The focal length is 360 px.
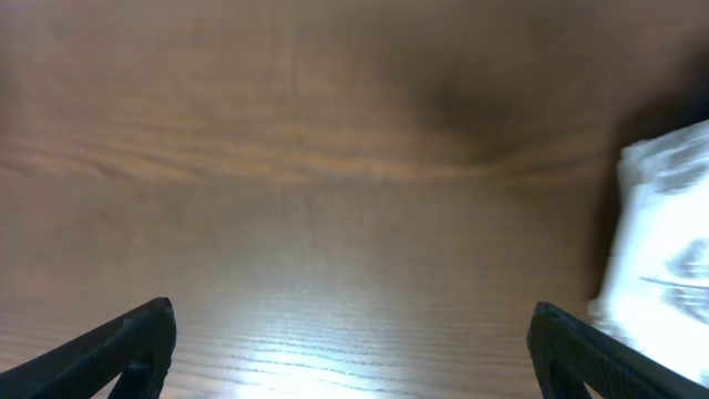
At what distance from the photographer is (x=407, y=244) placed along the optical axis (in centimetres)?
29.2

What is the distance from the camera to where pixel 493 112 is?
0.296 meters

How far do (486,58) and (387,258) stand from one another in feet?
0.616

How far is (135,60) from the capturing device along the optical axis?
1.102 ft

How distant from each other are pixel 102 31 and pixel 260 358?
339 millimetres

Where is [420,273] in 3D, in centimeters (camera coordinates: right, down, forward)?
(5.6, 6.0, 28.9)

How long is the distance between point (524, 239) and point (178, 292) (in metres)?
0.290

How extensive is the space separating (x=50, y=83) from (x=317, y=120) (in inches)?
10.46

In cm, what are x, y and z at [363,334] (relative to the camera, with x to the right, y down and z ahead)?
(1.0, 10.9, 28.8)

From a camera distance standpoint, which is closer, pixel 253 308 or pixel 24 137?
pixel 253 308

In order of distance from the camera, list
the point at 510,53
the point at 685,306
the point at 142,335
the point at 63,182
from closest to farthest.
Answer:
1. the point at 142,335
2. the point at 685,306
3. the point at 510,53
4. the point at 63,182

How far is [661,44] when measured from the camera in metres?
0.287

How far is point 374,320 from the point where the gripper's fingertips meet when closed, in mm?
205

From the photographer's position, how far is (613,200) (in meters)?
0.279

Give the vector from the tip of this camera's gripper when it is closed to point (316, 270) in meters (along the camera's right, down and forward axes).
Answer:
(-0.029, 0.026, 0.203)

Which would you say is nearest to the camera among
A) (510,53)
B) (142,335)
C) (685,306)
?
(142,335)

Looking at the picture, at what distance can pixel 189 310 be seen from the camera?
0.305m

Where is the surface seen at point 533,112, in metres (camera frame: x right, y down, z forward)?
(0.149, -0.070, 0.293)

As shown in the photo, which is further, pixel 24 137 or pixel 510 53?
pixel 24 137

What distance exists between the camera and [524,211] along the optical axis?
28.5 centimetres

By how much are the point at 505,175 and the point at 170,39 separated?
0.325 metres

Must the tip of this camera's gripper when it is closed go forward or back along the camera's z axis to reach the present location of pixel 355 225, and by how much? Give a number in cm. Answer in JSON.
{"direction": "forward", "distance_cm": 20.4}

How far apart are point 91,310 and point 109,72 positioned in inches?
8.65

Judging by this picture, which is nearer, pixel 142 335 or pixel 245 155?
pixel 142 335

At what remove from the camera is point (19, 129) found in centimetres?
34.1

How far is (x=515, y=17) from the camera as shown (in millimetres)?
302

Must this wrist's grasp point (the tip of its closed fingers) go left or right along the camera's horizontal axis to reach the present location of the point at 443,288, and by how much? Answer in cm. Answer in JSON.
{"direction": "right", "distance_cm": 7.4}
